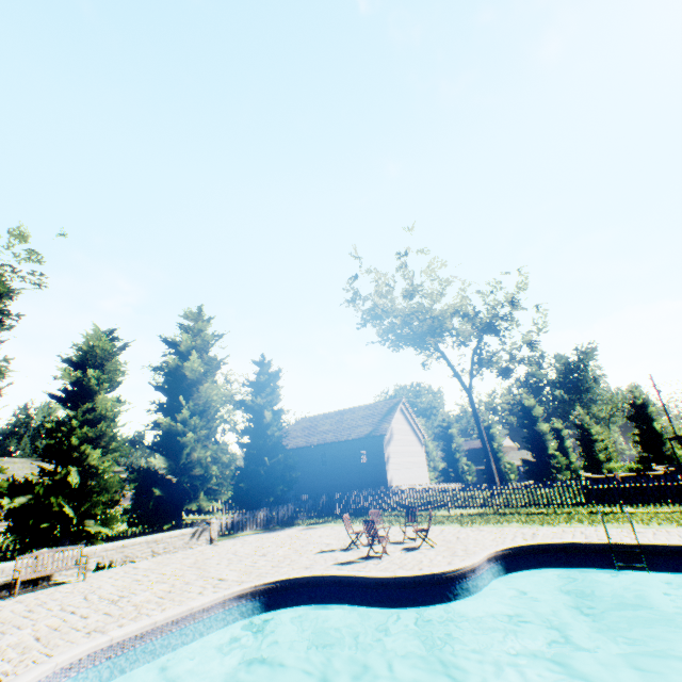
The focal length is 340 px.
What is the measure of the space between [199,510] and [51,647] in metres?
12.9

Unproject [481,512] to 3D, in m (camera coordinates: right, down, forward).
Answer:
(7.64, 9.33, 18.59)

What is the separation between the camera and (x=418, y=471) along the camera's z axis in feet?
127

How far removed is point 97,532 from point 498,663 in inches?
620

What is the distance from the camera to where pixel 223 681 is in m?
7.93

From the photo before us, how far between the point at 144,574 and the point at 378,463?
2509 centimetres

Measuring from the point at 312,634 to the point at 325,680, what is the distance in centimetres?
99

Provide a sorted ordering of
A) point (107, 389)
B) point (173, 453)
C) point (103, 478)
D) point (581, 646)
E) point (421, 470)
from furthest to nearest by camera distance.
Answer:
point (421, 470)
point (173, 453)
point (107, 389)
point (103, 478)
point (581, 646)

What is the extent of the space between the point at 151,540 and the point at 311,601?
867cm

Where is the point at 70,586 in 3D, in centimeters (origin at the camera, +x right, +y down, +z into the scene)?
(-842, 765, 1062)

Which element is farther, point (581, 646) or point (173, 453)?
point (173, 453)

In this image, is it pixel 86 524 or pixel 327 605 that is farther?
pixel 86 524

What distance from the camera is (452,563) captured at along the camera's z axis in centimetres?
946

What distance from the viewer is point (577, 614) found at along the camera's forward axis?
9984mm

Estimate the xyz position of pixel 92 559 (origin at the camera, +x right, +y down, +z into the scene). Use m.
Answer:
(-9.06, 7.97, 12.41)

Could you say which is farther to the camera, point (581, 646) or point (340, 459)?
point (340, 459)

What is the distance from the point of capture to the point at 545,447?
41.9 m

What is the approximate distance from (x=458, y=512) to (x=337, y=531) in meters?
7.81

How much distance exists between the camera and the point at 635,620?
30.7ft

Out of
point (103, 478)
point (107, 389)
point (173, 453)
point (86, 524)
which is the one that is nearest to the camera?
point (86, 524)

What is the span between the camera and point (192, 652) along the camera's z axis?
758 centimetres

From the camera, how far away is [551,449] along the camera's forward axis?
42344 mm

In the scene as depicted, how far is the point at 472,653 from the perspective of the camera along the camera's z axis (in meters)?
8.33
